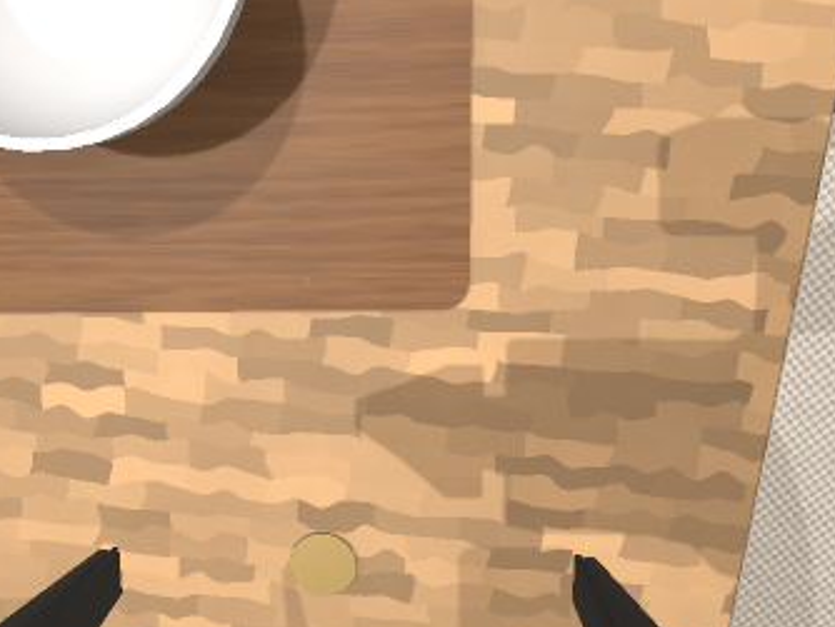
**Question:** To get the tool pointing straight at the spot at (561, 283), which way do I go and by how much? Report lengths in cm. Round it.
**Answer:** right: 6 cm; up: 4 cm

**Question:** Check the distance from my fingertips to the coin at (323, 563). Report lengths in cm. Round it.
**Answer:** 12 cm

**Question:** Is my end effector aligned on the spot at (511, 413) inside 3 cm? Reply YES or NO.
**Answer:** NO

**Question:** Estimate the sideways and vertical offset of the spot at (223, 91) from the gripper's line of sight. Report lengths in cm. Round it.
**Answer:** left: 5 cm; up: 10 cm

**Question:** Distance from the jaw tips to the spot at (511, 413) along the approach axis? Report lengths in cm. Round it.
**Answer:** 11 cm

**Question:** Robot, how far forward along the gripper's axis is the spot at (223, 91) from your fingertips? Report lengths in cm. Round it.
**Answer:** 10 cm

